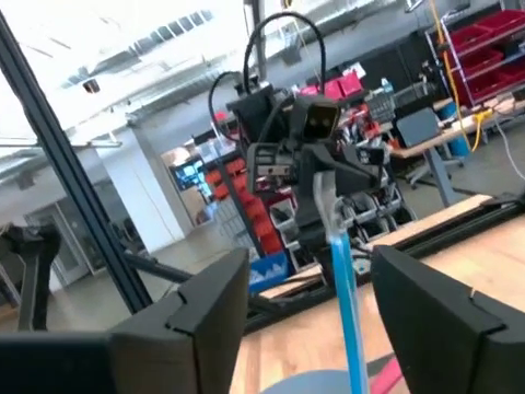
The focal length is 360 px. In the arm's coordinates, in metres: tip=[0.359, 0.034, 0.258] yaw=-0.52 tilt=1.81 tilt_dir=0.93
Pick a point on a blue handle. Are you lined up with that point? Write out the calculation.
Blue handle: at (345, 287)
Spot straight below the gripper: (345, 334)
Offset right in the picture ≈ 0.006 m
Offset up in the picture ≈ 0.003 m
Picture right, in the arm's axes = (cos(yaw), sin(yaw)) = (cos(-0.52), sin(-0.52)) = (0.868, -0.497)
Picture up, in the arm's axes = (-sin(yaw), cos(yaw)) = (0.497, 0.868)
Move = offset right × picture right + offset up × picture up = 0.006 × (0.868, -0.497) + 0.003 × (0.497, 0.868) = (0.007, 0.000) m
Goal = tip + move = (0.359, 0.034) + (0.007, 0.000) = (0.366, 0.034) m
Length of the move = √(0.007² + 0.000²) = 0.007 m
Lined up (within 0.02 m)? 0.007 < 0.02, so yes
